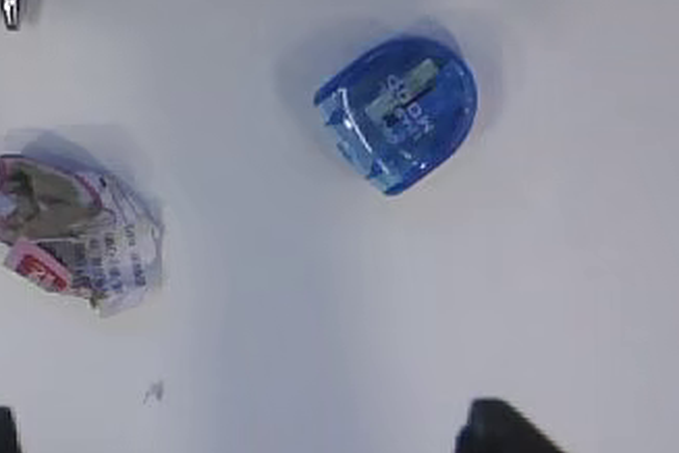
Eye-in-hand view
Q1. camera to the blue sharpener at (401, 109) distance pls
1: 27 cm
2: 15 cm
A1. 1

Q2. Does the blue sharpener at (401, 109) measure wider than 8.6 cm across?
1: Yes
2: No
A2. 2

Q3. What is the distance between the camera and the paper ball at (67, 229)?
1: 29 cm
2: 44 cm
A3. 1

